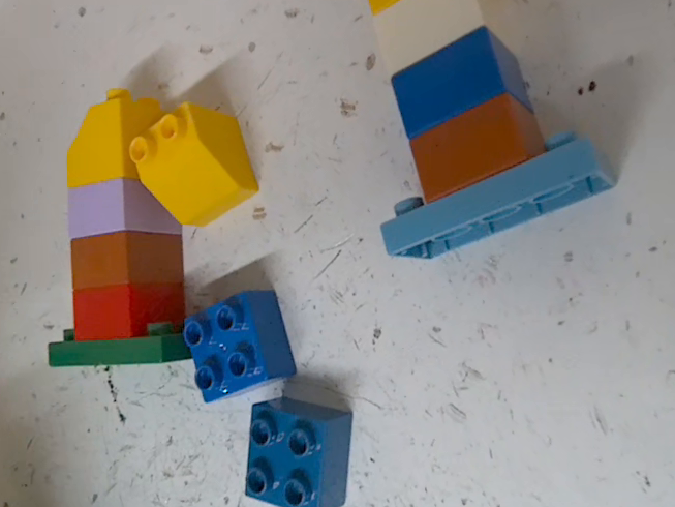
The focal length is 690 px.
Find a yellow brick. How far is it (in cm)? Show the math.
Position in the image: (194, 168)
Endpoints: (150, 192), (241, 134)
Size in the image = sqrt((241 - 150)**2 + (192 - 134)**2) = 108 px
Actual size ~ 4.1 cm
Distance = focal length * actual size / size in the image = 690 * 4.1 / 108 = 26.2 cm
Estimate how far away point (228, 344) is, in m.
0.256
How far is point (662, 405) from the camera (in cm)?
20.2
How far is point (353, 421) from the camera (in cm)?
25.2
